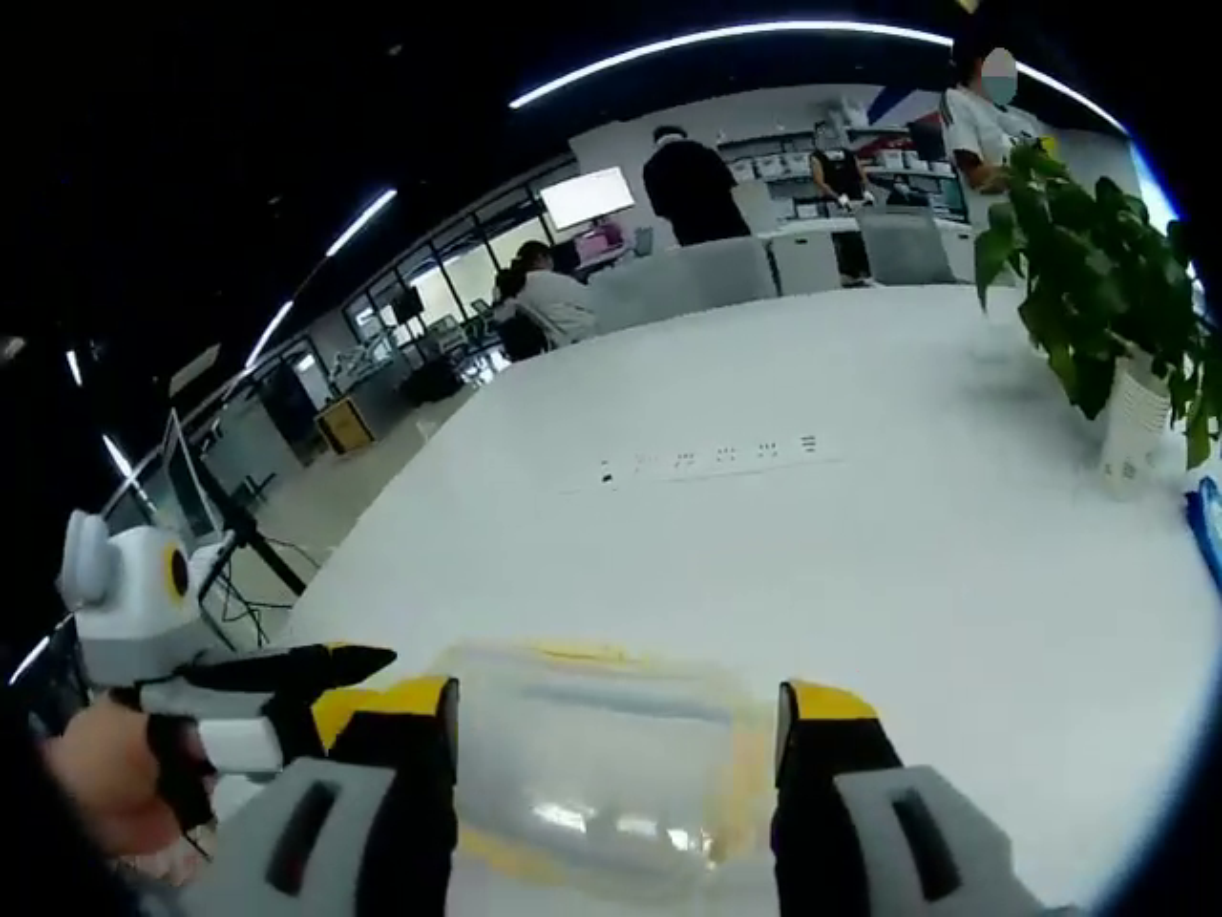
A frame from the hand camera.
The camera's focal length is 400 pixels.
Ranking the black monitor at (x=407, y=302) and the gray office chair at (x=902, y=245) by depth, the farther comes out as the black monitor.
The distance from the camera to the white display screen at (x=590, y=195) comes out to 85.9 in.
